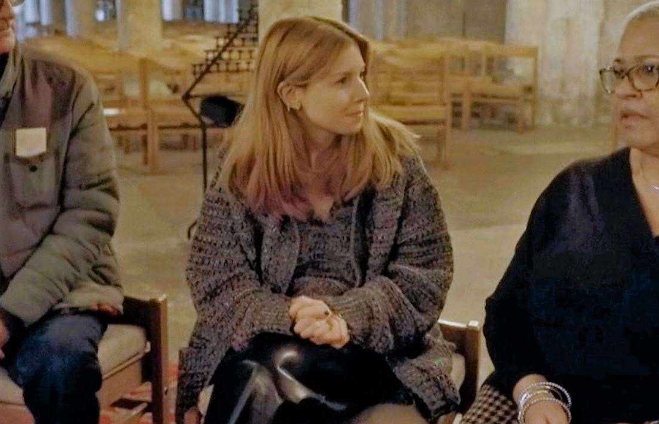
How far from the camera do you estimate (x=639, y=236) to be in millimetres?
1695

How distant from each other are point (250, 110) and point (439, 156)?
17.3ft

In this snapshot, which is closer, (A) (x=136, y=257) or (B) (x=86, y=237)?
(B) (x=86, y=237)

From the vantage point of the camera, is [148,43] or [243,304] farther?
[148,43]

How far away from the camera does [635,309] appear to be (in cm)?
169

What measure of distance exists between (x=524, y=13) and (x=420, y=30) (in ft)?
5.20

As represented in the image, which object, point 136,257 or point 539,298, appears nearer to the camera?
point 539,298

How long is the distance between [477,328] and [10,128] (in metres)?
1.08

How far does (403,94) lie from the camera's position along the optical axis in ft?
25.9

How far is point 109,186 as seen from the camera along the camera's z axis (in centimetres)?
228

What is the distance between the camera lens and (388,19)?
11.4 m

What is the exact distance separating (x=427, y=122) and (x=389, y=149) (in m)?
5.03

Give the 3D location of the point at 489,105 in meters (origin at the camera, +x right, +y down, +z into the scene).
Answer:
(1.62, -1.08, 10.15)

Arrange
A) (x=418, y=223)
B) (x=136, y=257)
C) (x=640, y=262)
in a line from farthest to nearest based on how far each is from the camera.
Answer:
(x=136, y=257), (x=418, y=223), (x=640, y=262)

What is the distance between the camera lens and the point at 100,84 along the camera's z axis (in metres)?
8.51

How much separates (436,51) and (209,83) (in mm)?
1837

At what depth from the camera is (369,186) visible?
2.02 metres

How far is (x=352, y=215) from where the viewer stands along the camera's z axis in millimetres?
2018

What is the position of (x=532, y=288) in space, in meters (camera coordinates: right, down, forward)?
(0.37, 0.14, 1.82)

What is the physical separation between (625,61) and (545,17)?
8.59 metres

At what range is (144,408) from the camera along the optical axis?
2347 mm

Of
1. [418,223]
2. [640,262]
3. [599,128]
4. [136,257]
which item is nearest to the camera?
[640,262]

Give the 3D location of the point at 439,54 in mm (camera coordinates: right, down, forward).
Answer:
(869, -1241, 7882)
